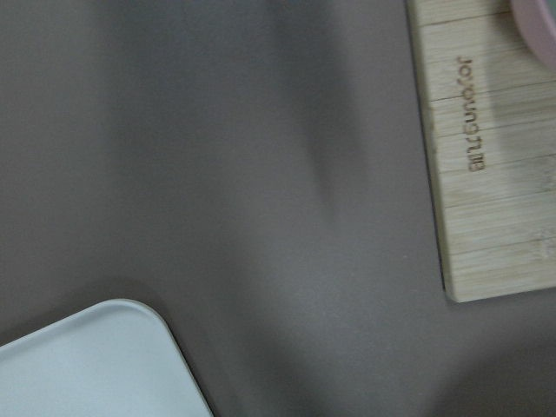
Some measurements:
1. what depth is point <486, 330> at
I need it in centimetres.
about 27.7 centimetres
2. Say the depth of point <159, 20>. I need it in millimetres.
about 250 millimetres
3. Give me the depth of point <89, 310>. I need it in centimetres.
about 26.8 centimetres
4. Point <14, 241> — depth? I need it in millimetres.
about 269 millimetres
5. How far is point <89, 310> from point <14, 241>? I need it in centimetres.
about 6.9 centimetres
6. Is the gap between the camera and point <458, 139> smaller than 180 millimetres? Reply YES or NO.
NO
